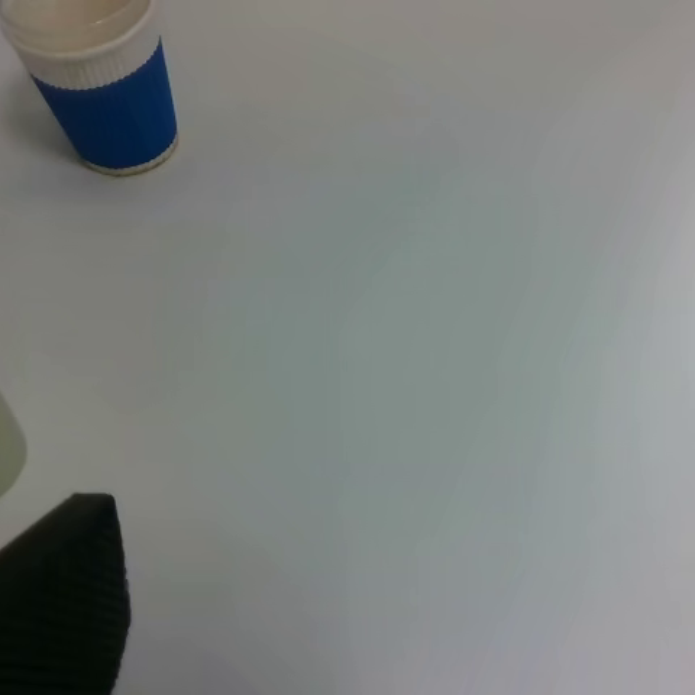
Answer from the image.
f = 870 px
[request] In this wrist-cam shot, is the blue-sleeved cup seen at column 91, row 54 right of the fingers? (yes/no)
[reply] No
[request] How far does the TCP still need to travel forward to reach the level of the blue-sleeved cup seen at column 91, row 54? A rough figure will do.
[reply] About 13 inches
